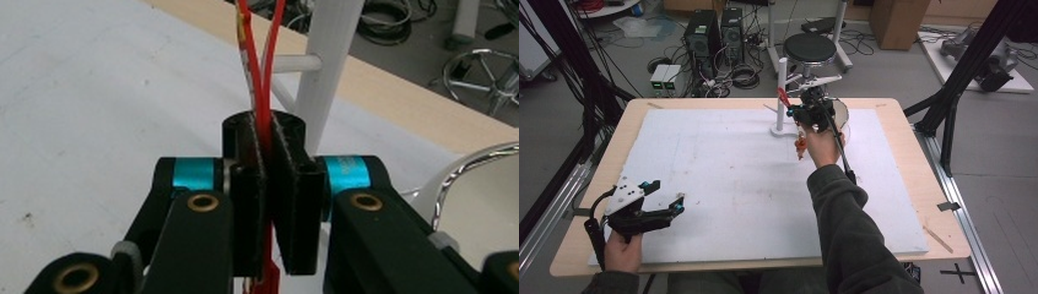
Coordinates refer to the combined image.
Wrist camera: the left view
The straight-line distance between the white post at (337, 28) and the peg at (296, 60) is 2.7 cm.
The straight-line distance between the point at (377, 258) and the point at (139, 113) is 29.5 cm.
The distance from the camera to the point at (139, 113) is 32.2 cm.
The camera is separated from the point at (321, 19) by 16.0 cm.
